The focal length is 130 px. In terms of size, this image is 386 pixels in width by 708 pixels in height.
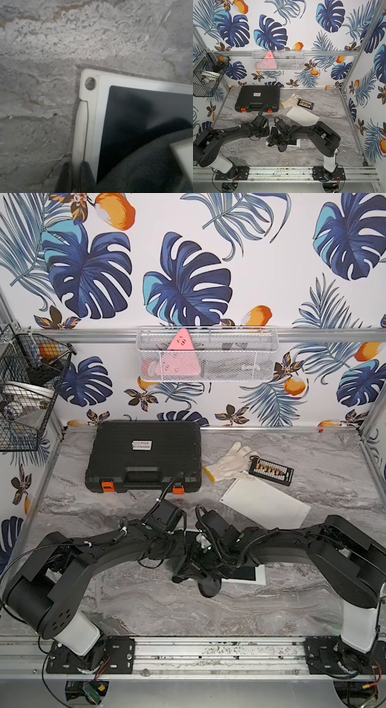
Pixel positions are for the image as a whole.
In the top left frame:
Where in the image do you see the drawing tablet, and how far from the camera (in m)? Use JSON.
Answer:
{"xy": [177, 109], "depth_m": 0.118}

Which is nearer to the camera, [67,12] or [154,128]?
[67,12]

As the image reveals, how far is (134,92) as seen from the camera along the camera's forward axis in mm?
97

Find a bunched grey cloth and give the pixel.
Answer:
[136,178]

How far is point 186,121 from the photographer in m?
0.125

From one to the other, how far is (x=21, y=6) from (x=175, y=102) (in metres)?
0.124

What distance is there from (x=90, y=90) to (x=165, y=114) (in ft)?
0.215

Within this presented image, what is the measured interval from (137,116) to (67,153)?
5.5 cm

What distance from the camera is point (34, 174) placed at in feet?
0.269

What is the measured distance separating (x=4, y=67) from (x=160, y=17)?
11.3cm

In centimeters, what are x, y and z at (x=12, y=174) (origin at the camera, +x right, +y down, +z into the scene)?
(-5.3, 4.6, 7.6)

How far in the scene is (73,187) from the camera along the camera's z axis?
0.087 meters

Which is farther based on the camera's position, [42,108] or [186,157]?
[186,157]

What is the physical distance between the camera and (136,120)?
0.102 meters

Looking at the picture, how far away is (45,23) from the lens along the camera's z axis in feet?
0.243

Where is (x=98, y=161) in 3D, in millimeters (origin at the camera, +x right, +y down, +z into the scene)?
(1, 42, 92)

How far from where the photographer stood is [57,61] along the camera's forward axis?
0.261ft

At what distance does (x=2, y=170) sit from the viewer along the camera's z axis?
74 millimetres

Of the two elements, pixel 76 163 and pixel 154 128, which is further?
pixel 154 128
